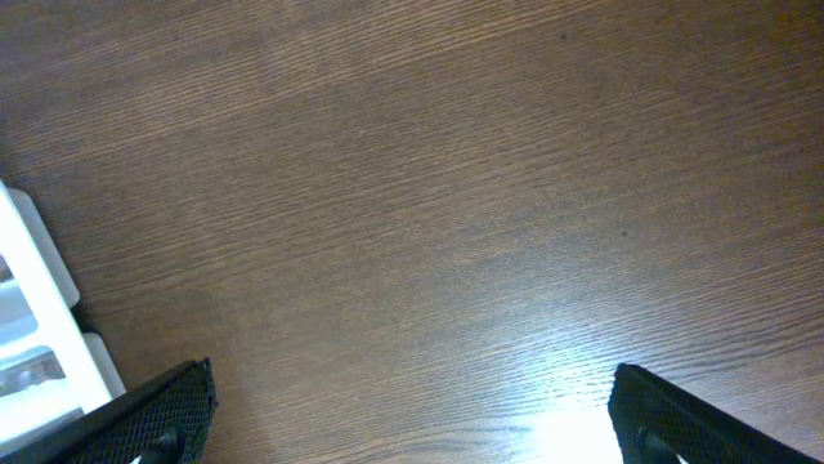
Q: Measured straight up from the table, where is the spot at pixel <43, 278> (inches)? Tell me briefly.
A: It's 1.8 in up.
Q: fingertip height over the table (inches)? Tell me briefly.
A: The tips are 7.7 in up.
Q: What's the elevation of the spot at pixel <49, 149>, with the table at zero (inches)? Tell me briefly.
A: Its height is 0.0 in.
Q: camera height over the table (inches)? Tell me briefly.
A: It's 11.3 in up.
